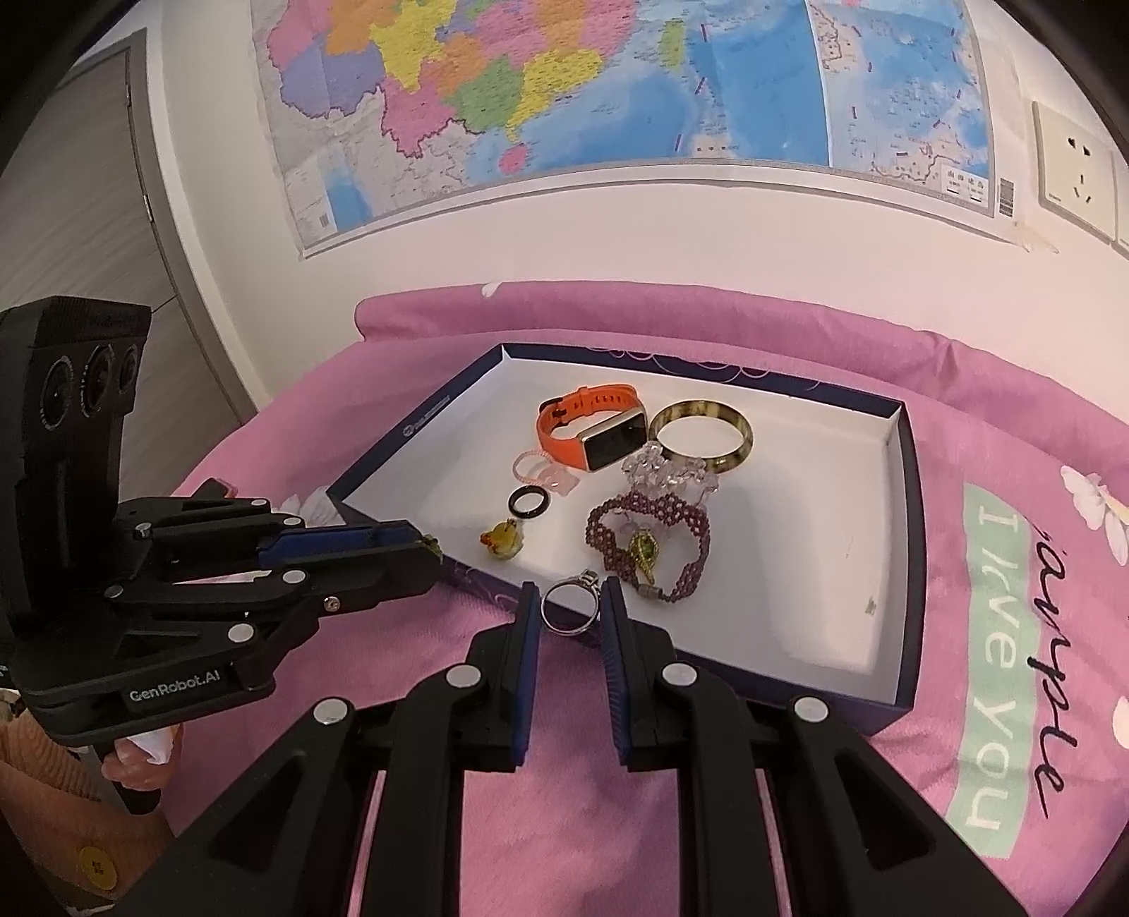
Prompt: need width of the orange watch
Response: 62 mm.

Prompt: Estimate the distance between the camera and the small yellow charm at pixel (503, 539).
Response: 205 mm.

